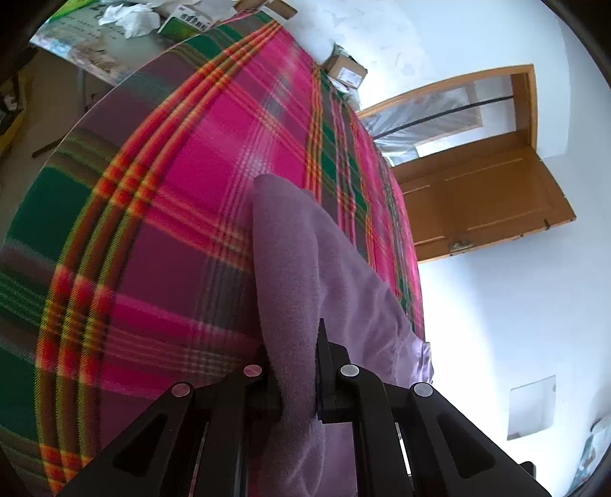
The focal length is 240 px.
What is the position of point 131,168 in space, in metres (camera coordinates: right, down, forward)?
(-0.085, -0.046, 0.086)

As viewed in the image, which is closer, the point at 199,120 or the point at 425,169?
the point at 199,120

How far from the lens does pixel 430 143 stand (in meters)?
1.81

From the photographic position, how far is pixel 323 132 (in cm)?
29.5

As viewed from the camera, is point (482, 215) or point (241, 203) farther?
point (482, 215)

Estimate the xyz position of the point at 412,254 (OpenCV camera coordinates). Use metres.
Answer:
(0.329, -0.025, 0.659)

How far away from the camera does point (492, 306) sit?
1266 millimetres

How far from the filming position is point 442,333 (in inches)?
57.37

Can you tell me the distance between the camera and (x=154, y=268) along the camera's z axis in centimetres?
9.1

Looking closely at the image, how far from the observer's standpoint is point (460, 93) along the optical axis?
1.18 metres

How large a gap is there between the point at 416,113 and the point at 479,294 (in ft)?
4.88

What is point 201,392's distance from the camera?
2.64 inches

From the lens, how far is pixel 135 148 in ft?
0.29

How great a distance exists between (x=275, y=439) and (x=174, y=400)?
0.04 m

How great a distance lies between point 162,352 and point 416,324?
0.55m

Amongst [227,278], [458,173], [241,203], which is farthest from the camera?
[458,173]

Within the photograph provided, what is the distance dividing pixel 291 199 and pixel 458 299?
1.77 metres

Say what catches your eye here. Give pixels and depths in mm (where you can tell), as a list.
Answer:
- plaid bed (160,237): 97 mm
- purple garment (306,275)
